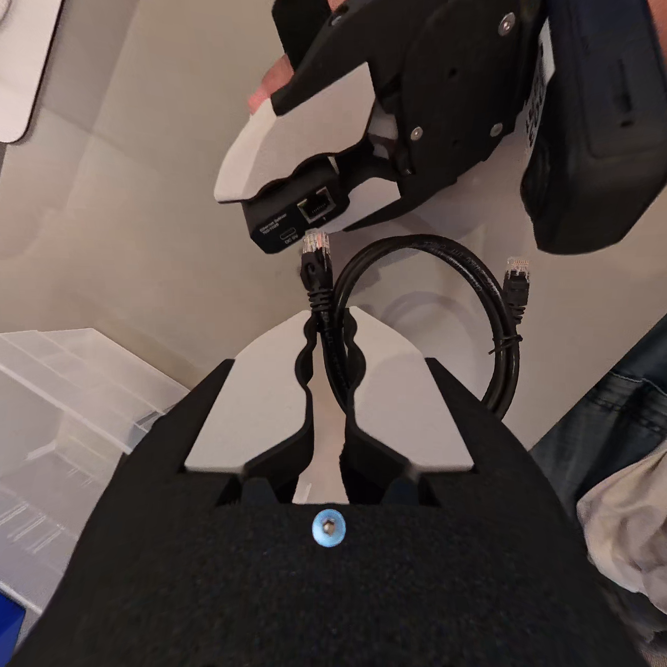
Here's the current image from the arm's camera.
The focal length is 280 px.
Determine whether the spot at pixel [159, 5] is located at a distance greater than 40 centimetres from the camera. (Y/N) N.
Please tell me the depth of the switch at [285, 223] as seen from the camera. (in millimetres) Approximately 141 millimetres.
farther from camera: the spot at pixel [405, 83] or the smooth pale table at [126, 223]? I'd go with the smooth pale table at [126, 223].
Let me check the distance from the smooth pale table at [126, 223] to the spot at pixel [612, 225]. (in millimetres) Roughly 350 millimetres in a straight line.
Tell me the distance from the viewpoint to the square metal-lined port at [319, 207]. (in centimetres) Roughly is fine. Somewhere near 14 centimetres.
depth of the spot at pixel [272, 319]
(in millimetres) It's 266 millimetres away.
